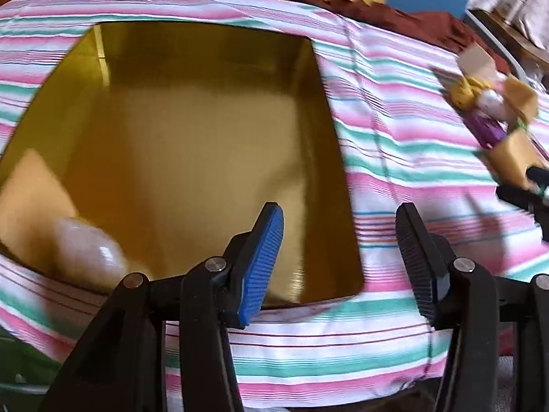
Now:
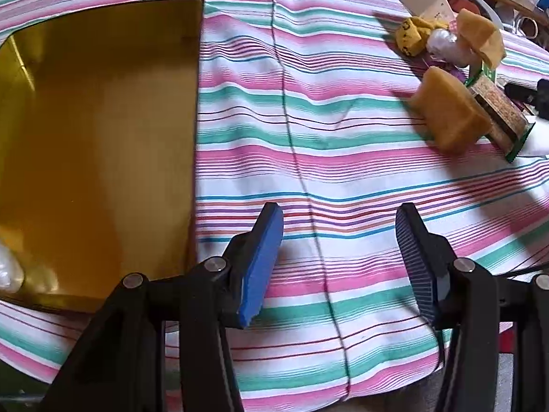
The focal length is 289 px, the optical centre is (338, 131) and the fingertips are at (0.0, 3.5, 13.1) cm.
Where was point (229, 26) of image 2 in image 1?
[322, 66]
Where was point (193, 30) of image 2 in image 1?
[294, 64]
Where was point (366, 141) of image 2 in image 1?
[439, 178]
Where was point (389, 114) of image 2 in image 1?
[453, 158]
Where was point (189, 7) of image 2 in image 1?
[296, 44]
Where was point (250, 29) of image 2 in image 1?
[339, 71]
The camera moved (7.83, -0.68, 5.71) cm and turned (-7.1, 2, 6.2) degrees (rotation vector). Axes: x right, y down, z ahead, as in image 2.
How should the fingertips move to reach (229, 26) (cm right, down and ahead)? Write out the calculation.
Same point in image 1: (322, 66)
Lens distortion: too large to triangulate
Estimated depth ≈ 28.7 cm
Right of the camera ≈ -12.1 cm
Down from the camera ≈ -11.5 cm
From the fingertips = (right, down, depth) − fingertips = (-12.1, -11.5, 28.7) − (0.0, 3.5, 13.1) = (-12.1, -15.0, 15.6) cm
Would closing now pinch that exact spot? no
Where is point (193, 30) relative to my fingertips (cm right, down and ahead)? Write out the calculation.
Same point in image 1: (294, 64)
Lens distortion: too large to triangulate
Estimated depth ≈ 26.3 cm
Right of the camera ≈ -15.3 cm
Down from the camera ≈ -10.6 cm
From the fingertips = (right, down, depth) − fingertips = (-15.3, -10.6, 26.3) − (0.0, 3.5, 13.1) = (-15.3, -14.1, 13.2) cm
Would closing now pinch that exact spot? no
